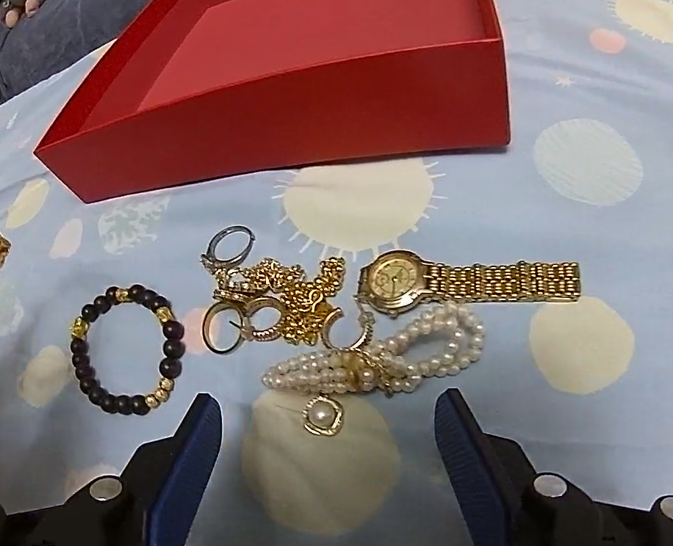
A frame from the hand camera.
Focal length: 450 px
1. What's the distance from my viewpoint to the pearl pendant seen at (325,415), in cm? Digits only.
13.7
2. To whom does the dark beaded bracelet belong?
Cannot be determined from the photo.
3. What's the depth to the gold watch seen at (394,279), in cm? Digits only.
15.2
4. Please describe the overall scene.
An assortment of jewelry, including a beaded bracelet, rings, a wristwatch and strands of pearl-like beads, is laid out on a light blue patterned fabric. A red open box sits behind the items. Two dark gripper fingers reach in from the bottom of the view.
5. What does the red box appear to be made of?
The red box appears to be made of cardboard.
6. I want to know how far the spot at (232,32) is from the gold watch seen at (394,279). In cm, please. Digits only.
26.0
